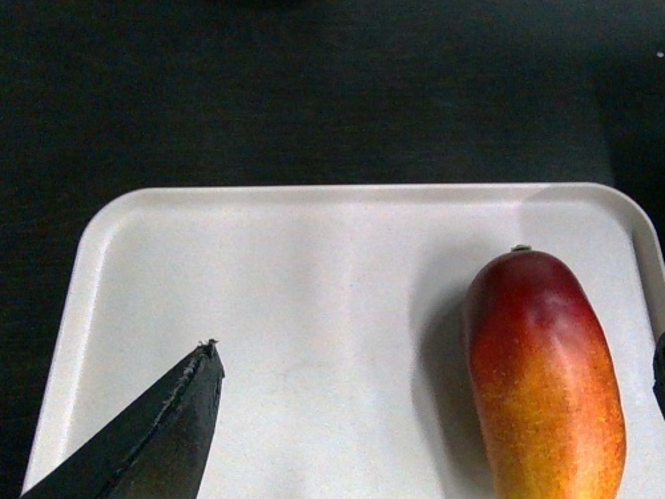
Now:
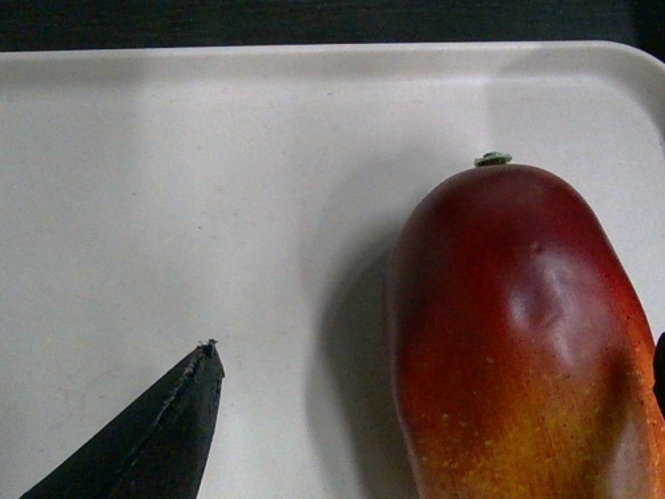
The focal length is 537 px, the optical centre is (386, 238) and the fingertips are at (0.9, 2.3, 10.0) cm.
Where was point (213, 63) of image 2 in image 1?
[358, 193]
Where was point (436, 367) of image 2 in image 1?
[490, 347]
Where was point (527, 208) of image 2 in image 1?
[539, 272]
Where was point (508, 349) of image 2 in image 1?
[527, 336]
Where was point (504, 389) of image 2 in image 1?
[524, 355]
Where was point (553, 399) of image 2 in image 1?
[548, 359]
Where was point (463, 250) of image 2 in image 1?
[504, 292]
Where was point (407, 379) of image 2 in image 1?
[475, 354]
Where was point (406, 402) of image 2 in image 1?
[474, 366]
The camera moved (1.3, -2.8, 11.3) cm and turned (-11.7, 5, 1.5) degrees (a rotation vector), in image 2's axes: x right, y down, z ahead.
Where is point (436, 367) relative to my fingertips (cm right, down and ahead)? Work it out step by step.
Match in image 1: (490, 347)
Lens distortion: small
Corrected for the turn = (490, 347) rotated by (11.7, -5, -1.5) degrees = (442, 233)
Disparity in y = 233 - 367 = -134 px
Pixels from centre = 233 - 238 = -5 px
Depth = (focal length * move down - pixels from centre * move ahead) / disparity = (537 * (-2.8) - (-5) * 11.3) / (-134) = (-1503.6 - (-56.5)) / (-134) = -1447.1 / (-134) = 10.8 cm
Right of the camera = (x - centre x) * depth / focal length = (436 - 386) * 10.8 / 537 = 1.0 cm
Down from the camera = (y - centre y) * depth / focal length = (367 - 238) * 10.8 / 537 = 2.6 cm
Offset = (right, down, depth) - fingertips = (1.0, 2.6, 10.8) - (0.9, 2.3, 10.0) = (0.1, 0.3, 0.8) cm
Is that point where the fingertips would close? yes
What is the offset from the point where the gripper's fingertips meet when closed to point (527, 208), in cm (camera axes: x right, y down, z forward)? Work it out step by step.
Match in image 1: (539, 272)
Lens distortion: small
Corrected for the turn = (539, 272) rotated by (11.7, -5, -1.5) degrees = (490, 159)
Disparity in y = 159 - 208 = -49 px
Pixels from centre = 159 - 238 = -79 px
Depth = (focal length * move down - pixels from centre * move ahead) / disparity = (537 * (-2.8) - (-79) * 11.3) / (-49) = (-1503.6 - (-892.7)) / (-49) = -610.9 / (-49) = 12.5 cm
Right of the camera = (x - centre x) * depth / focal length = (527 - 386) * 12.5 / 537 = 3.3 cm
Down from the camera = (y - centre y) * depth / focal length = (208 - 238) * 12.5 / 537 = -0.7 cm
Offset = (right, down, depth) - fingertips = (3.3, -0.7, 12.5) - (0.9, 2.3, 10.0) = (2.4, -3.0, 2.5) cm
Is that point where the fingertips would close? no
